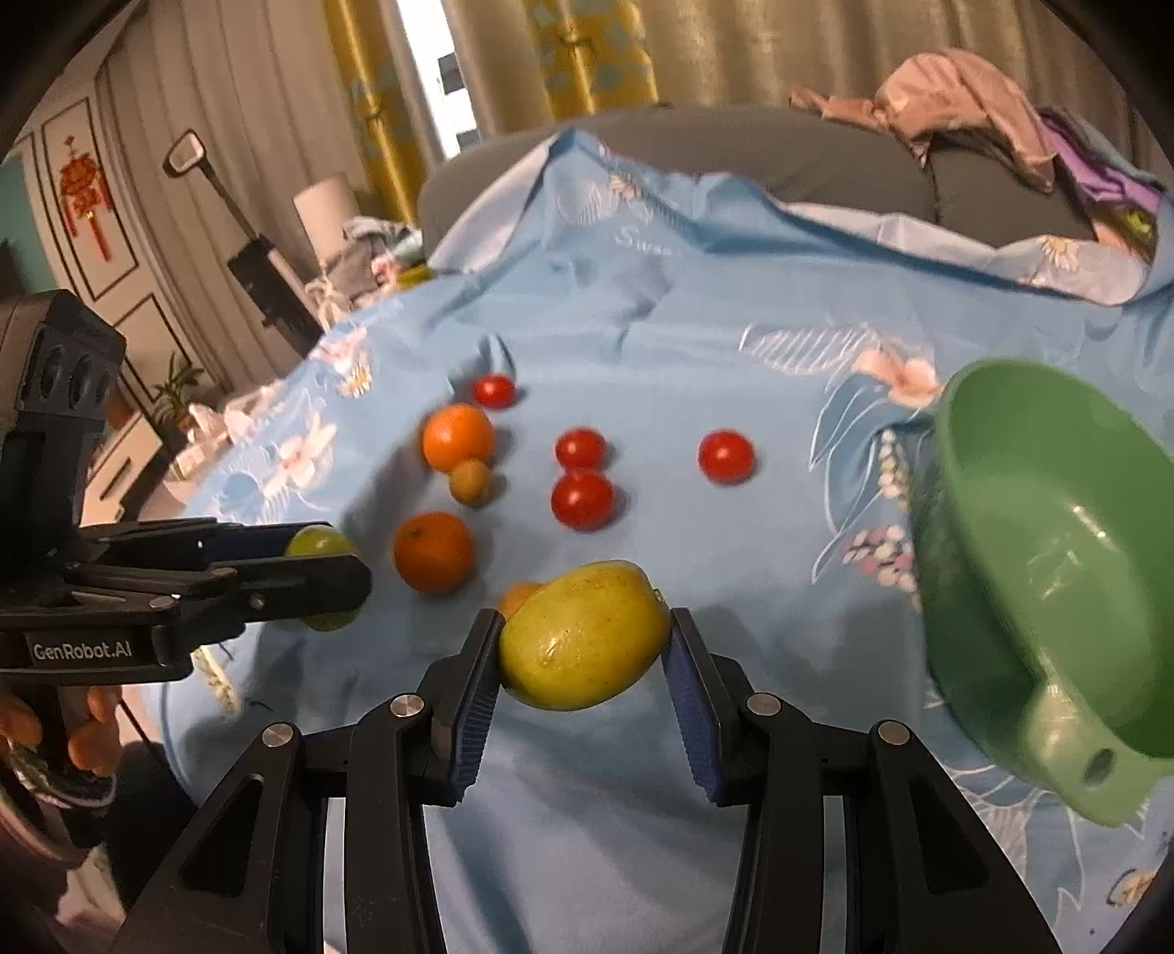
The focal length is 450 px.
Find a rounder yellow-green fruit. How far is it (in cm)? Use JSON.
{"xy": [585, 635], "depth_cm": 9.7}
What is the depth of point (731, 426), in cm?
25.8
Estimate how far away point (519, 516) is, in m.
0.25
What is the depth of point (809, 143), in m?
0.37
